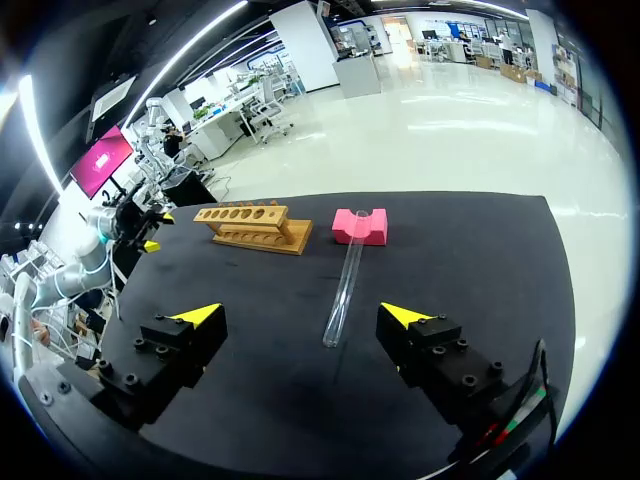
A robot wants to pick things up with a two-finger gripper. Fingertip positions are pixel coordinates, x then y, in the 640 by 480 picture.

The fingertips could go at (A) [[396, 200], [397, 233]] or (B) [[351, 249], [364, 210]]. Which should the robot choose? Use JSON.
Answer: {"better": "B", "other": "slips"}

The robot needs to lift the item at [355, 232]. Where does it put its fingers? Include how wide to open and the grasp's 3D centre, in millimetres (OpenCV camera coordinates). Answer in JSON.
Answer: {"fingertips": [[358, 251], [366, 209]], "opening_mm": 86, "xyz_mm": [89, -6, 331]}

